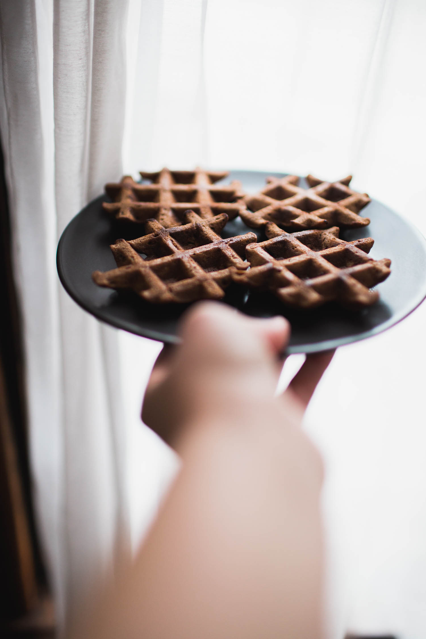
longest side of the waffle at x=177, y=261 = 10.5 cm
